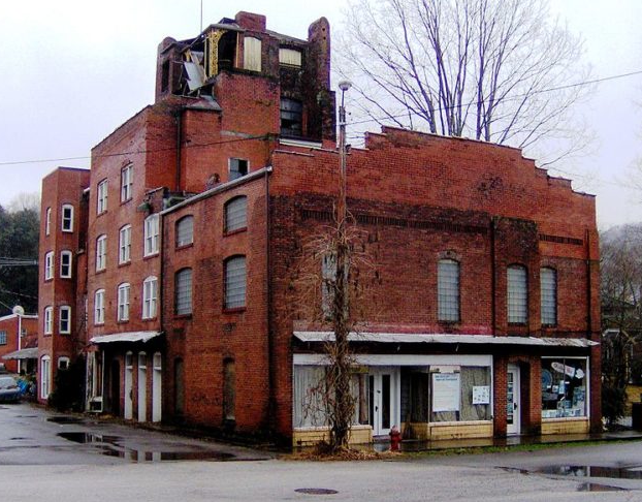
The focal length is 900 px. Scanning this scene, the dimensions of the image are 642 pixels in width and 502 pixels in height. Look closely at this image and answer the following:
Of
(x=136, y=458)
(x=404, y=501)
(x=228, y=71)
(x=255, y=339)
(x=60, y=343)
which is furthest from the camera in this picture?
(x=60, y=343)

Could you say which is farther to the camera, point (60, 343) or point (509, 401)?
point (60, 343)

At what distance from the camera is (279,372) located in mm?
26783

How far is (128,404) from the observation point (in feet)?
129

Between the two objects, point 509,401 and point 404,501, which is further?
point 509,401

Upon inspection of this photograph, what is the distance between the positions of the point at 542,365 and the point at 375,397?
7259mm

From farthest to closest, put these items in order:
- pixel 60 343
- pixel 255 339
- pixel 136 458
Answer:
pixel 60 343
pixel 255 339
pixel 136 458

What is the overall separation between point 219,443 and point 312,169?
9.08m

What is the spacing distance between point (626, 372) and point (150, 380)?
26.0 meters

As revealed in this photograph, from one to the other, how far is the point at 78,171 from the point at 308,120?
15005mm

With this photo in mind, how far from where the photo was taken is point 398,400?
2928 centimetres

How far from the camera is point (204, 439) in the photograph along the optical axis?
1167 inches

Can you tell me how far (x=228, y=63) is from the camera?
43.4m

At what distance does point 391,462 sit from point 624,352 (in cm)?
3045

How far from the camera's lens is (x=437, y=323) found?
98.5 feet

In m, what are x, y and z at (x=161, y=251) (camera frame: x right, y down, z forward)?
(-6.32, 0.02, 35.67)

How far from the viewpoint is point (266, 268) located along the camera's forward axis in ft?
89.9

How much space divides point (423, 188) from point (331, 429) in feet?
32.5

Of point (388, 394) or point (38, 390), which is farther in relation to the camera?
point (38, 390)

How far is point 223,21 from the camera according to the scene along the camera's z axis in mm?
44632

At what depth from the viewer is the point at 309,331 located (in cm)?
2708

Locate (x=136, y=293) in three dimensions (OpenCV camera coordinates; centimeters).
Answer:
(-785, 183, 3833)

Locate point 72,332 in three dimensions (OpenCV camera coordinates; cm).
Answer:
(-1409, 460, 5104)
